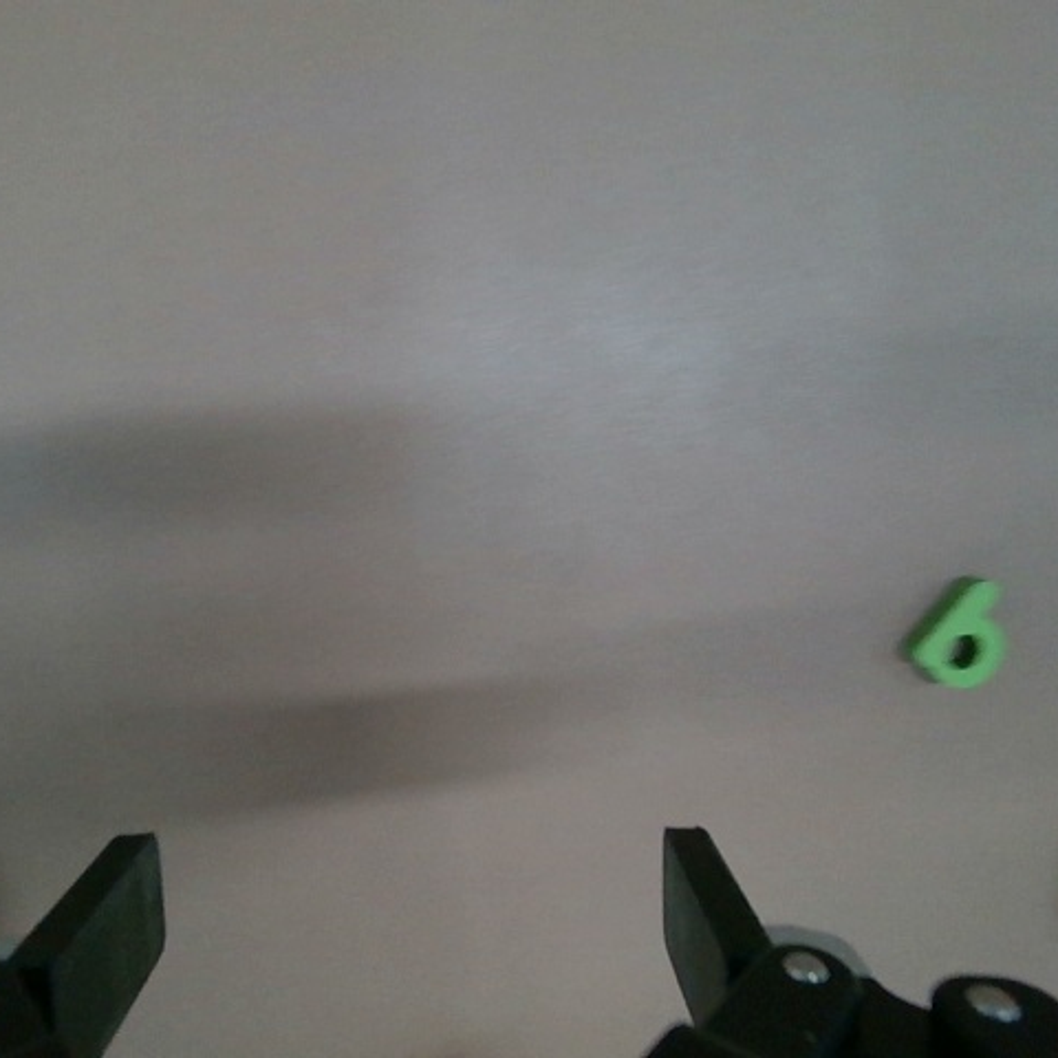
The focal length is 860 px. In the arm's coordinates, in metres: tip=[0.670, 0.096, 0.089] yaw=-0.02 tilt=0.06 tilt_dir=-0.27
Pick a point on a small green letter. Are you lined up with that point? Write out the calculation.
Small green letter: at (957, 644)
Where the gripper would land: (413, 690)
Offset right in the image ≈ 0.172 m
Offset up in the image ≈ 0.008 m
Image right, in the arm's axes = (cos(yaw), sin(yaw)) = (cos(-0.02), sin(-0.02)) = (1.000, -0.020)
Image up, in the arm's axes = (-sin(yaw), cos(yaw)) = (0.020, 1.000)
Move = offset right · image right + offset up · image up = 0.172 · (1.000, -0.020) + 0.008 · (0.020, 1.000) = (0.172, 0.005) m
Target = tip + move = (0.670, 0.096) + (0.172, 0.005) = (0.842, 0.101) m
Distance to move = √(0.172² + 0.005²) = 0.172 m
Lined up (within 0.02 m)? 0.172 ≥ 0.02, so no
